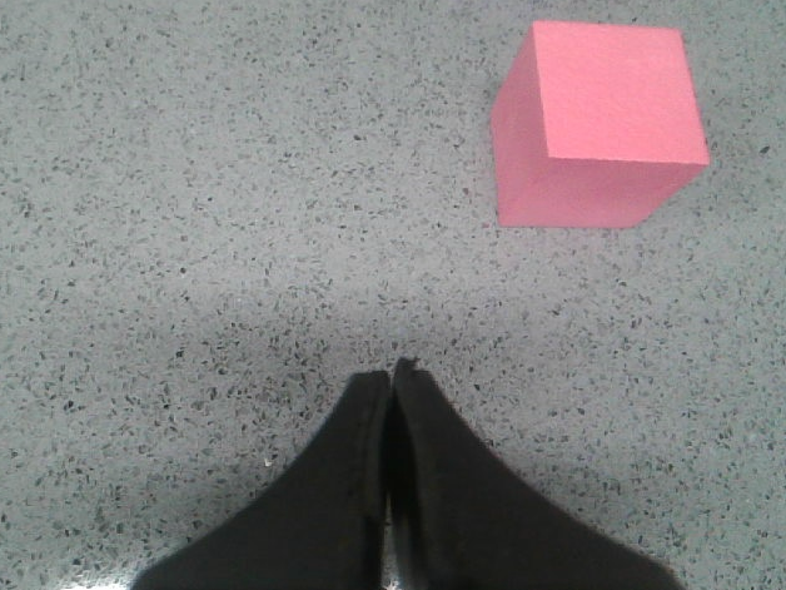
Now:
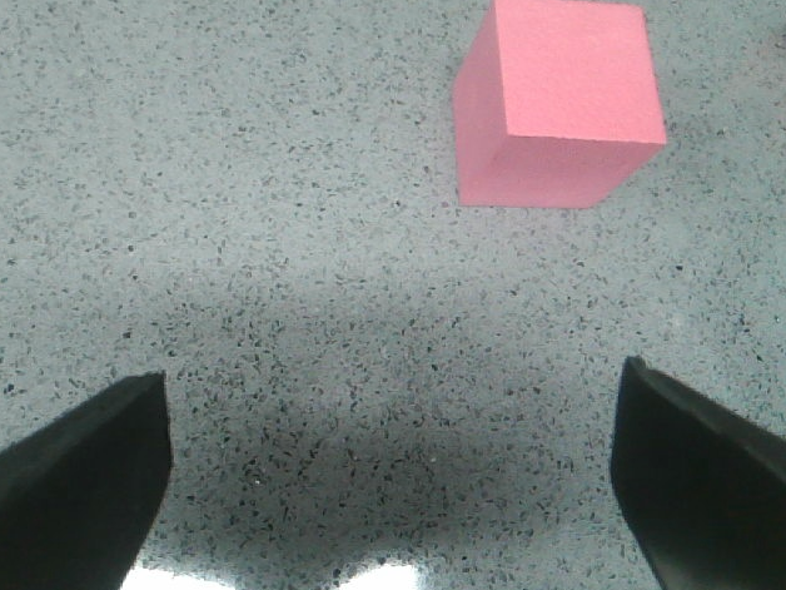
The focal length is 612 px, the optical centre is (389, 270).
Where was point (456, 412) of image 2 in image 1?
[499, 432]
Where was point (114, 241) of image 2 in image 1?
[167, 263]
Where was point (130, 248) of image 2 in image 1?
[182, 270]
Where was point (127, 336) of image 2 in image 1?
[179, 355]
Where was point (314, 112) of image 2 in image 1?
[356, 137]
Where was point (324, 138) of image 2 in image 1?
[366, 162]
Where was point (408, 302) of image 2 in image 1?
[450, 322]
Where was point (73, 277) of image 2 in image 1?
[128, 298]
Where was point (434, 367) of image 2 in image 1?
[477, 387]
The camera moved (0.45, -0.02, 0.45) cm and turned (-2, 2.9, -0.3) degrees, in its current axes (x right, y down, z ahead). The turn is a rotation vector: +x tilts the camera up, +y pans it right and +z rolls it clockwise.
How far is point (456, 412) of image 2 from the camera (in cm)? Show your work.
Same point in image 1: (499, 432)
Lens distortion: small
Without the rotation = (499, 432) rotated by (2, -2.9, 0.3) degrees = (466, 409)
Parallax in x = 466 - 456 = 10 px
Pixels from centre = 466 - 389 = 77 px
Depth = (focal length * move right - pixels from centre * move ahead) / parallax = (612 * 0.45 - 77 * 0.45) / 10 = (275.4 - 34.65) / 10 = 240.75 / 10 = 24.1 cm
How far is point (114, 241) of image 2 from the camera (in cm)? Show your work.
Same point in image 1: (167, 263)
Lens distortion: small
Without the rotation = (167, 263) rotated by (2, -2.9, 0.3) degrees = (131, 240)
Parallax in x = 131 - 114 = 17 px
Pixels from centre = 131 - 389 = -258 px
Depth = (focal length * move right - pixels from centre * move ahead) / parallax = (612 * 0.45 - (-258) * 0.45) / 17 = (275.4 - (-116.1)) / 17 = 391.5 / 17 = 23.0 cm
